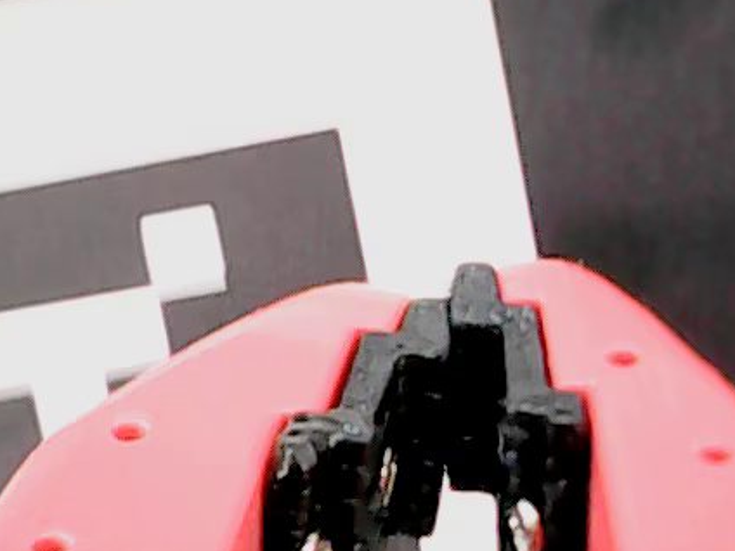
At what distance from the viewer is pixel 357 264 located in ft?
0.279

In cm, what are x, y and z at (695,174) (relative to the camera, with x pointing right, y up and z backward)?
(2.4, 0.7, -8.1)

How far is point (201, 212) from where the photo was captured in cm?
8.6

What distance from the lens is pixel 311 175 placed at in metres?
0.085

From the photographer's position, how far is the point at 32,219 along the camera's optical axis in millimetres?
88

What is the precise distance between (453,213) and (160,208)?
0.87 inches

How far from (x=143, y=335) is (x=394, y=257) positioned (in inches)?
0.80

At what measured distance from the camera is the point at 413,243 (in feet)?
0.277

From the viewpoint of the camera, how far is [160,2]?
0.085 meters

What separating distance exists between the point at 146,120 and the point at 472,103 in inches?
0.96

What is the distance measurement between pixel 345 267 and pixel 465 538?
2.3cm

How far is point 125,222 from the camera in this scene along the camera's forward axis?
0.087m

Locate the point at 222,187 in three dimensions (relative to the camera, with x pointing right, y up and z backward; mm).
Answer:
(-11, 7, -86)

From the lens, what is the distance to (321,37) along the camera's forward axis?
0.084 metres

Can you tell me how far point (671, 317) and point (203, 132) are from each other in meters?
0.037

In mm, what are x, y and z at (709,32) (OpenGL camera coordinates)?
(25, 18, -80)

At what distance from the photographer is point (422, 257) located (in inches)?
3.32
